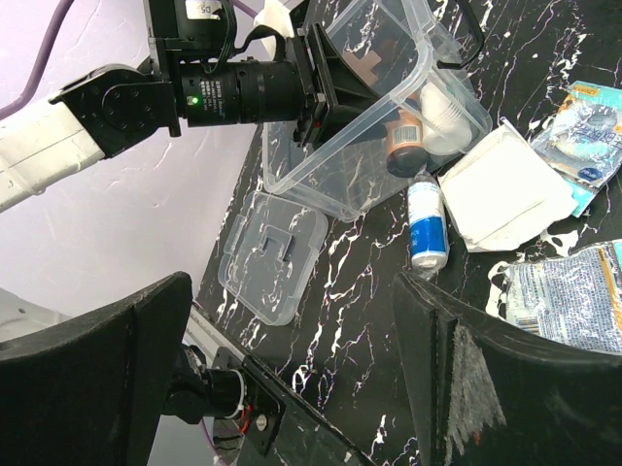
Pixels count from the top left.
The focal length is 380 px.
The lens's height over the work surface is 31.9 cm.
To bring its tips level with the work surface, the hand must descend 23.2 cm.
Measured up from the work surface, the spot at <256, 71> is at 19.5 cm.
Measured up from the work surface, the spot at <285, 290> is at 0.0 cm.
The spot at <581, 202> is 1.5 cm above the work surface.
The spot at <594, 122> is 1.7 cm above the work surface.
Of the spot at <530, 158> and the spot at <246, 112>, the spot at <246, 112> is higher.
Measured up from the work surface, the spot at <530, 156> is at 1.9 cm.
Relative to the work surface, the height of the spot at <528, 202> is 1.7 cm.
